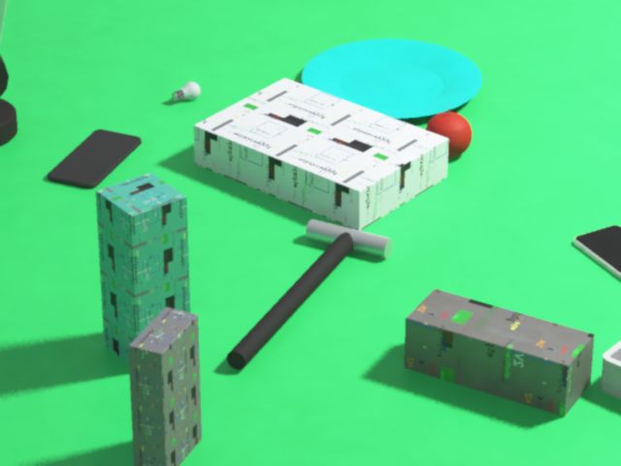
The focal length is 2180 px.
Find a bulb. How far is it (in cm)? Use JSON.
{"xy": [187, 92], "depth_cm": 310.9}
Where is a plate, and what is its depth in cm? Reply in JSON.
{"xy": [395, 77], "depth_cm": 318.1}
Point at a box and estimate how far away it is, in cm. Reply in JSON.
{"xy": [321, 152], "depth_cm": 285.9}
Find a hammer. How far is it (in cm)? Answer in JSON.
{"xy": [309, 282], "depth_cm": 264.7}
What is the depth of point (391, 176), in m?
2.816
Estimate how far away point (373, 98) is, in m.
3.121
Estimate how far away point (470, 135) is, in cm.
295.3
